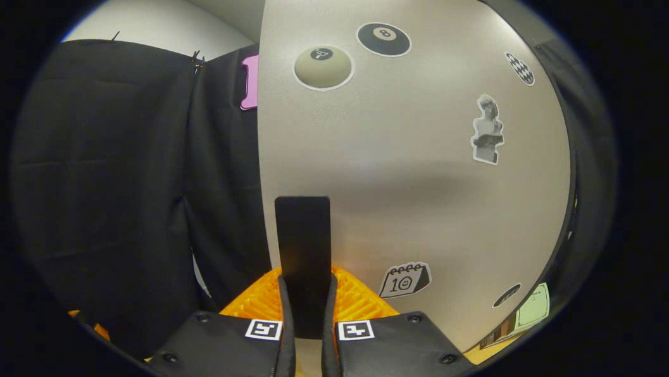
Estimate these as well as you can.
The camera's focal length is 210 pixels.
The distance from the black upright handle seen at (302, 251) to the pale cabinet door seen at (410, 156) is 99 mm.
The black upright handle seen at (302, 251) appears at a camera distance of 110 mm.
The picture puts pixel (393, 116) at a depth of 130 mm.
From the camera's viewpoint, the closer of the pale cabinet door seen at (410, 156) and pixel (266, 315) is pixel (266, 315).
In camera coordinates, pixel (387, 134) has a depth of 131 mm.
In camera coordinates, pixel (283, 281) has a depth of 109 mm.
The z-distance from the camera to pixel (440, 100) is 125 mm.
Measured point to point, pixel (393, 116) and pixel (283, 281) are 143 mm apart.
